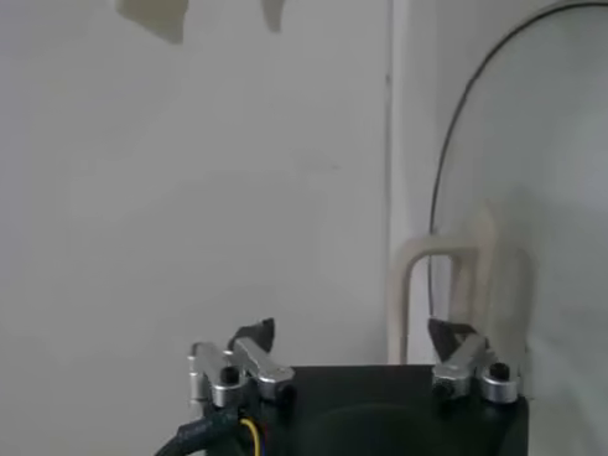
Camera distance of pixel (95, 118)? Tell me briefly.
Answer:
The estimated depth of pixel (95, 118) from the camera is 50.2 centimeters.
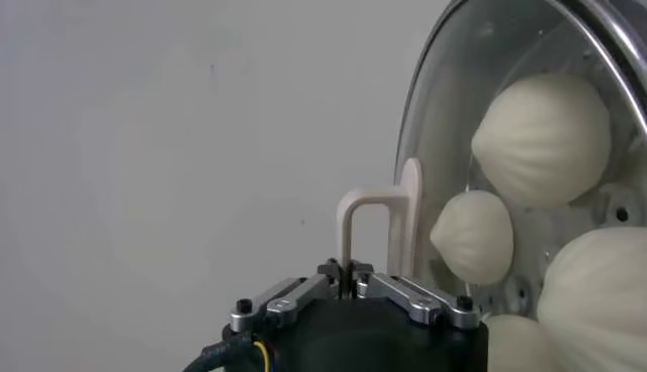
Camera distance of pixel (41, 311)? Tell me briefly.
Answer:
The estimated depth of pixel (41, 311) from the camera is 50.8 centimeters.
